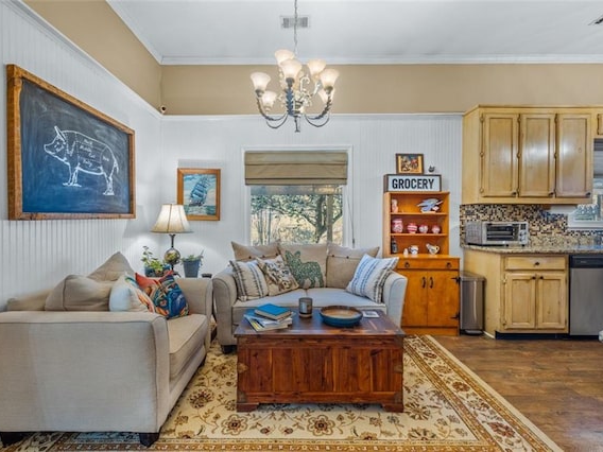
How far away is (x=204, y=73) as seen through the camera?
4.17 m

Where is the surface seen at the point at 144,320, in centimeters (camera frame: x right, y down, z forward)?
(-81, 49, 173)

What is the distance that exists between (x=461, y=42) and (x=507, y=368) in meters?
3.39

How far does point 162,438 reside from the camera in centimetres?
190

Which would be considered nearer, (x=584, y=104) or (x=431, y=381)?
(x=431, y=381)

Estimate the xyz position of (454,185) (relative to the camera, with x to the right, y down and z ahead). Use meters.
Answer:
(1.89, -0.51, 4.24)

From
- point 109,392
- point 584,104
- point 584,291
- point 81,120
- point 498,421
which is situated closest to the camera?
point 109,392

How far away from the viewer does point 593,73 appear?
4226mm

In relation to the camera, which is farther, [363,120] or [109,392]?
[363,120]

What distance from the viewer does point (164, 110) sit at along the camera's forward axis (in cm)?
417

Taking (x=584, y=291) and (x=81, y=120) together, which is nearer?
(x=81, y=120)

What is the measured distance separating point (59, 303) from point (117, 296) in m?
0.31

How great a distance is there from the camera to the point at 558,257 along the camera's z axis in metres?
3.54

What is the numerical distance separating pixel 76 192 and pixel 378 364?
2.46 meters

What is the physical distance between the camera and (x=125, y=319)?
1.74 metres

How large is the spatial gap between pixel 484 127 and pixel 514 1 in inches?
46.4

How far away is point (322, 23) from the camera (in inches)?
134

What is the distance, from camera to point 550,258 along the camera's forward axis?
3.55 metres

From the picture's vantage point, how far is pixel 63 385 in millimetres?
1743

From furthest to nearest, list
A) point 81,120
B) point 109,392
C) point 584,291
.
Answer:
1. point 584,291
2. point 81,120
3. point 109,392

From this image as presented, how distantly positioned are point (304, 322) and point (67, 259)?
1778mm

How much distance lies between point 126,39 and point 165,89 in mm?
896

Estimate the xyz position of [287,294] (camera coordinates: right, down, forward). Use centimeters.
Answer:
(-15, 68, 336)
